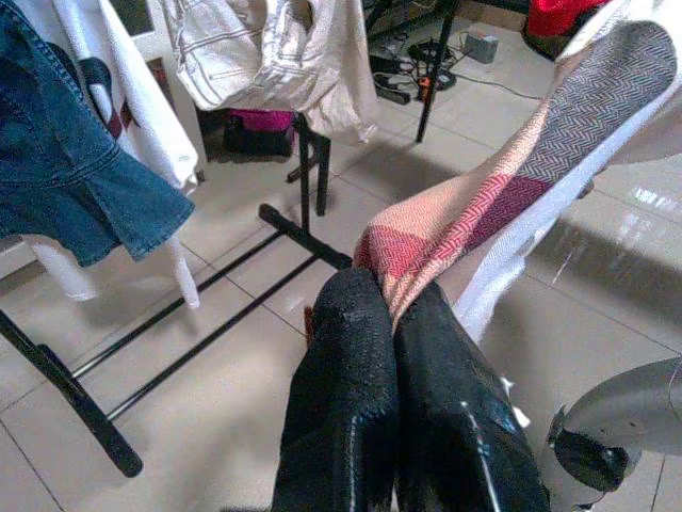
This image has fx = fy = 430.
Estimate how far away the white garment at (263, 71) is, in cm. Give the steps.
True span ≈ 34.9 cm
Edges: (178, 71), (370, 71)
Span in pixels = 370 − 178 = 192 px
Distance = focal length × true span ÷ span in pixels = 430 × 34.9 ÷ 192 = 78.2 cm
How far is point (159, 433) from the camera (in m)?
0.853
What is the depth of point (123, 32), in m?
0.462
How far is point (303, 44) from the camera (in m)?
0.735
